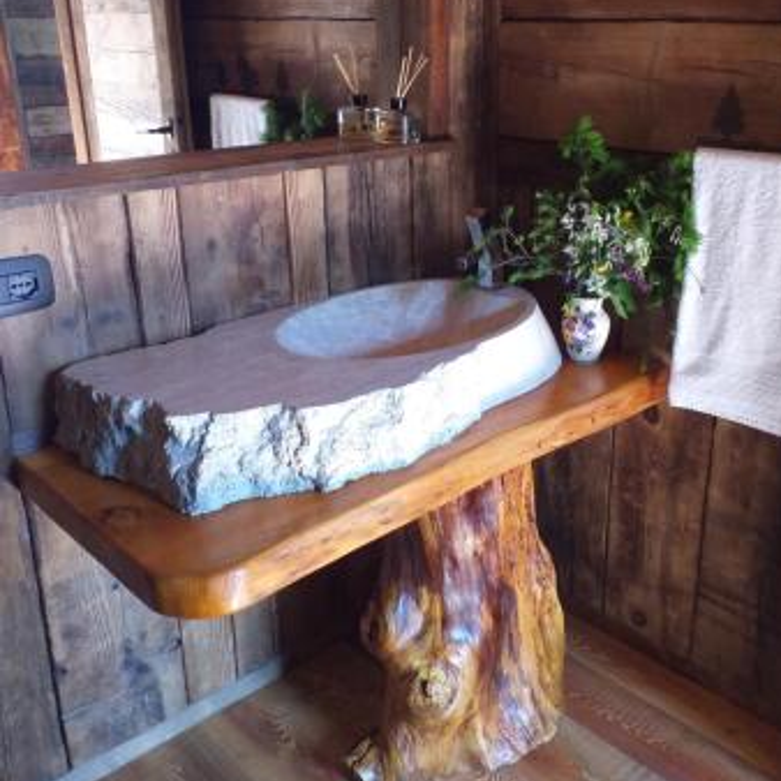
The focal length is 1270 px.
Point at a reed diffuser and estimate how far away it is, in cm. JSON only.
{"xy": [396, 109], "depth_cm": 283.0}
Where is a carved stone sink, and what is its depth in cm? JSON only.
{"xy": [306, 391], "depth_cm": 214.6}
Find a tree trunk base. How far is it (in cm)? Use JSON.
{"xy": [465, 641], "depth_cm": 255.8}
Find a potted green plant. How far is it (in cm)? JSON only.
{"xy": [604, 236], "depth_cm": 243.0}
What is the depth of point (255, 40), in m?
3.119
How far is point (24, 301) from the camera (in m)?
2.267
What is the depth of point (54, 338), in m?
2.333
